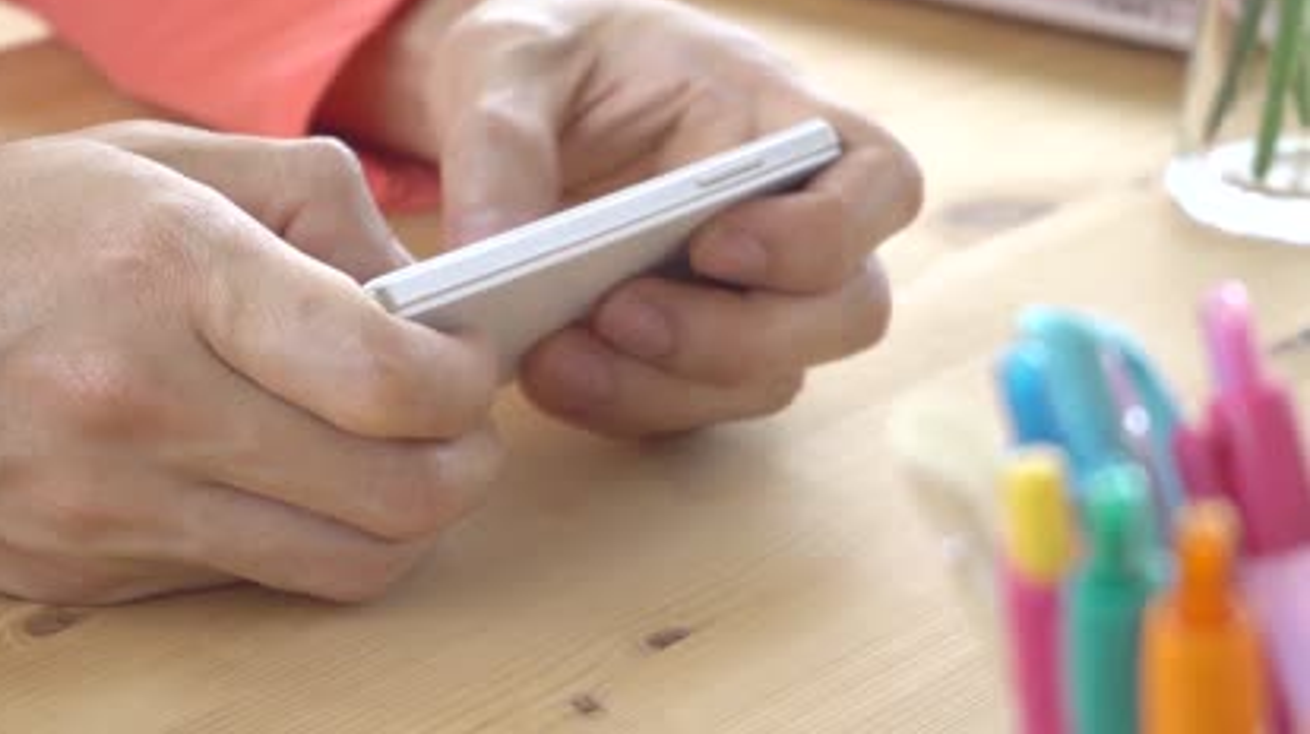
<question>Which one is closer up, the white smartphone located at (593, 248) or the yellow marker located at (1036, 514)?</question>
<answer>the yellow marker</answer>
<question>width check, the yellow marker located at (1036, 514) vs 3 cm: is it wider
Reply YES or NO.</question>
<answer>NO</answer>
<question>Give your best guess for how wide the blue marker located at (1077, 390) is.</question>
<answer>1.2 cm</answer>
